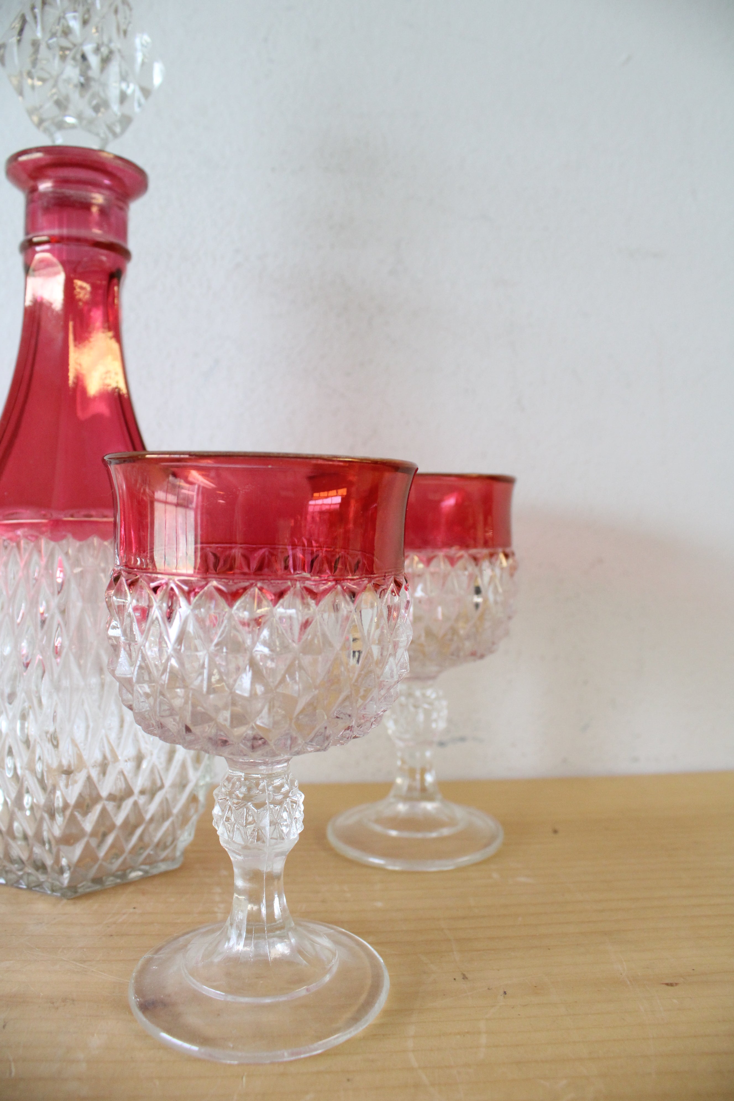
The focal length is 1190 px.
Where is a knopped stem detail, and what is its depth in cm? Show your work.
Position in the image: (257, 895)
Edge pixels: (257, 765), (260, 999)
Span in the image = sqrt((260 - 257)**2 + (999 - 765)**2) = 234 px
Physical span ~ 6.3 cm
Distance = focal length * physical span / span in the image = 1190 * 6.3 / 234 = 32.0 cm
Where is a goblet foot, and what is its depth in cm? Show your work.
Position in the image: (259, 994)
Edge pixels: (131, 1001), (388, 985)
Span in the image = sqrt((388 - 131)**2 + (1001 - 985)**2) = 257 px
Physical span ~ 6.7 cm
Distance = focal length * physical span / span in the image = 1190 * 6.7 / 257 = 31.0 cm
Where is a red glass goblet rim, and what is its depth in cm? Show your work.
Position in the image: (257, 513)
Edge pixels: (115, 509), (403, 518)
Span in the image = sqrt((403 - 115)**2 + (518 - 509)**2) = 288 px
Physical span ~ 7.0 cm
Distance = focal length * physical span / span in the image = 1190 * 7.0 / 288 = 28.9 cm
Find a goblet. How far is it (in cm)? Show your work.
Position in the image: (256, 696)
Edge pixels: (256, 458), (256, 1061)
Span in the image = 1061 - 458 = 603 px
Physical span ~ 15.0 cm
Distance = focal length * physical span / span in the image = 1190 * 15.0 / 603 = 29.6 cm
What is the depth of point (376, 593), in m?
0.303
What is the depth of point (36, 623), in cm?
36.1
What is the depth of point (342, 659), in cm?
29.4
